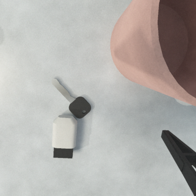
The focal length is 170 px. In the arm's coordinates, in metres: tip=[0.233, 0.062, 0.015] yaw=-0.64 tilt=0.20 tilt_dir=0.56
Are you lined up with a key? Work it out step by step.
Key: pixel (74, 102)
Where the gripper would land: (82, 102)
Offset right in the picture ≈ -0.009 m
Offset up in the picture ≈ 0.000 m
Picture right, in the arm's axes = (cos(yaw), sin(yaw)) = (cos(-0.64), sin(-0.64)) = (0.802, -0.597)
Picture up, in the arm's axes = (-sin(yaw), cos(yaw)) = (0.597, 0.802)
Move = offset right × picture right + offset up × picture up = -0.009 × (0.802, -0.597) + 0.000 × (0.597, 0.802) = (-0.007, 0.005) m
Goal = tip + move = (0.233, 0.062) + (-0.007, 0.005) = (0.226, 0.067) m
Distance to move = √((-0.007)² + 0.005²) = 0.009 m
Lined up (within 0.02 m)? 0.009 < 0.02, so yes
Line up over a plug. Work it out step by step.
Plug: pixel (64, 136)
Where the gripper would land: (82, 102)
Offset right in the picture ≈ -0.019 m
Offset up in the picture ≈ -0.035 m
Picture right, in the arm's axes = (cos(yaw), sin(yaw)) = (cos(-0.64), sin(-0.64)) = (0.802, -0.597)
Picture up, in the arm's axes = (-sin(yaw), cos(yaw)) = (0.597, 0.802)
Move = offset right × picture right + offset up × picture up = -0.019 × (0.802, -0.597) + (-0.035) × (0.597, 0.802) = (-0.036, -0.017) m
Goal = tip + move = (0.233, 0.062) + (-0.036, -0.017) = (0.197, 0.045) m
Distance to move = √((-0.036)² + (-0.017)²) = 0.040 m
Lined up to begin with (within 0.02 m)? 0.040 ≥ 0.02, so no
